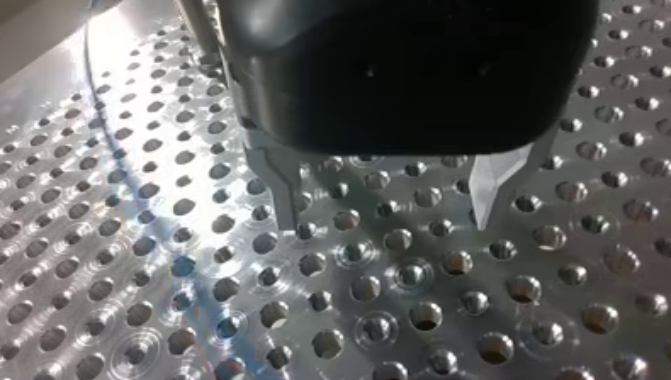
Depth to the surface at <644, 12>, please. 8.5 inches
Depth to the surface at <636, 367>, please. 4.9 inches
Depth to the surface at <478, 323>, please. 5.5 inches
